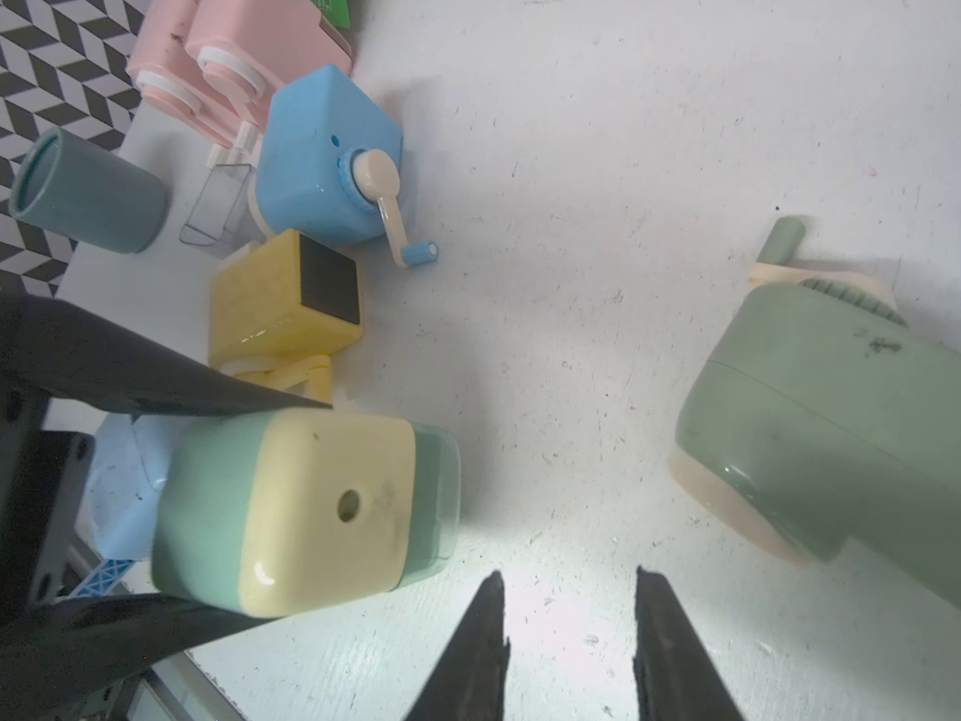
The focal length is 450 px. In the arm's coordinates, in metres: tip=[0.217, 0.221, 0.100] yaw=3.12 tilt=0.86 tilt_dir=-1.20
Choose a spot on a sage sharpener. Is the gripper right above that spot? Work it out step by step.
Sage sharpener: at (880, 466)
Spot straight below the gripper: (647, 544)
Gap right in the image ≈ 0.068 m
Gap up in the image ≈ 0.023 m
Image right, in the arm's axes = (cos(yaw), sin(yaw)) = (cos(3.12), sin(3.12)) = (-1.000, 0.022)
Image up, in the arm's axes = (-sin(yaw), cos(yaw)) = (-0.022, -1.000)
Move = gap right × image right + gap up × image up = 0.068 × (-1.000, 0.022) + 0.023 × (-0.022, -1.000) = (-0.069, -0.022) m
New position = tip + move = (0.217, 0.221) + (-0.069, -0.022) = (0.148, 0.199) m
Length of the move = √((-0.069)² + (-0.022)²) = 0.072 m
Lined up (within 0.02 m)? 0.072 ≥ 0.02, so no
